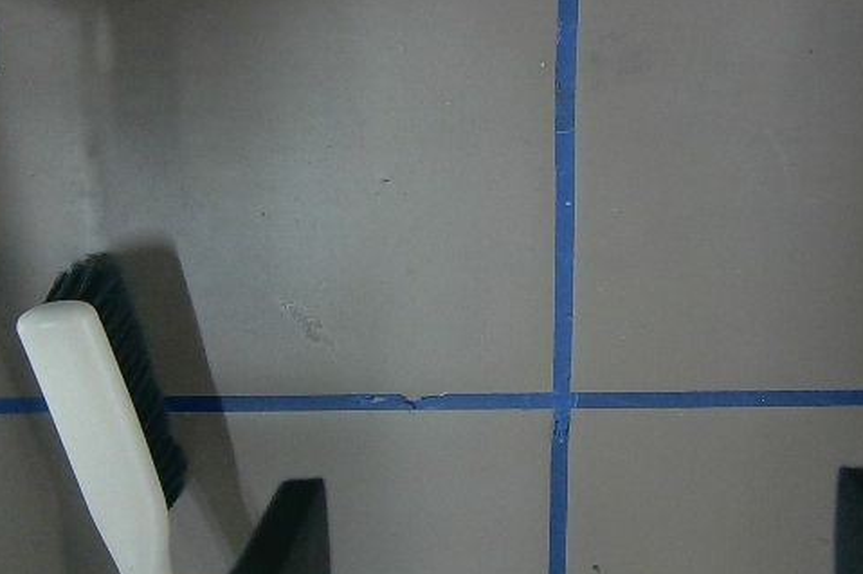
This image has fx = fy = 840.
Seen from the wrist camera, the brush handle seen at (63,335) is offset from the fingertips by 22.6 centimetres left.
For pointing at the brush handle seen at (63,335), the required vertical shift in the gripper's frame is down.
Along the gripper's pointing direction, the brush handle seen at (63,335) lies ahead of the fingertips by 23.4 centimetres.
